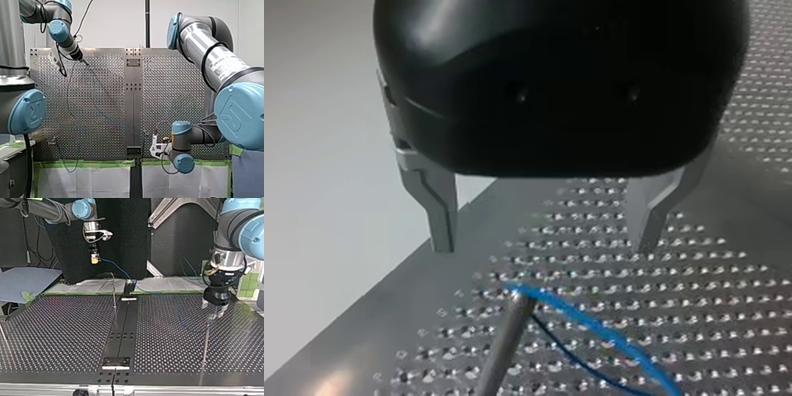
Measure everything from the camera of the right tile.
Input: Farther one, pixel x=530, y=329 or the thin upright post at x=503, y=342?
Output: pixel x=530, y=329
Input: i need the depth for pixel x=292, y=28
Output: 533 mm
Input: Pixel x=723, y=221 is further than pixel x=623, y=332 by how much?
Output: 93 mm
